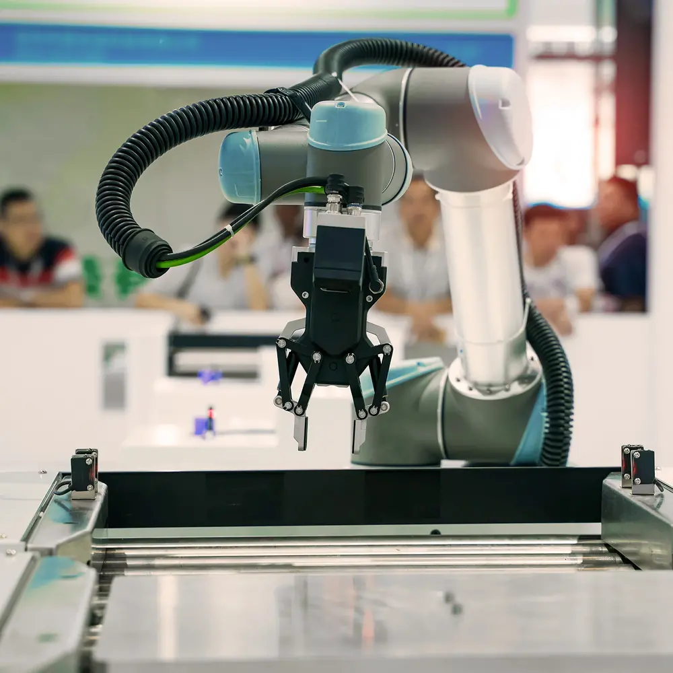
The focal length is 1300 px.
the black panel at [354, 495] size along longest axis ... 0.58 m
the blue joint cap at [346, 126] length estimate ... 0.08 m
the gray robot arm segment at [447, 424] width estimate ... 0.13 m
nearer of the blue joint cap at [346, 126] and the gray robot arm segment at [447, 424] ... the blue joint cap
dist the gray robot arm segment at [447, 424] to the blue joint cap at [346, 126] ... 0.55 m
